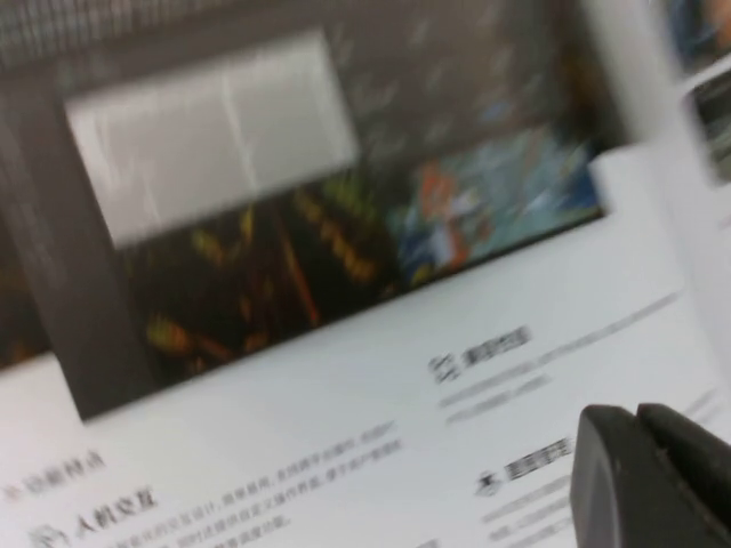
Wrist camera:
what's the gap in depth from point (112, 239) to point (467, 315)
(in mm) 26mm.
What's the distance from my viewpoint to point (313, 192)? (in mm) 187mm.
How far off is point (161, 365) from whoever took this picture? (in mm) 170mm.
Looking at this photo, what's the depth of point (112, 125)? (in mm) 173mm.
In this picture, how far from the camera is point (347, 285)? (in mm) 186mm.
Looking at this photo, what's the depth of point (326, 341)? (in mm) 185mm.
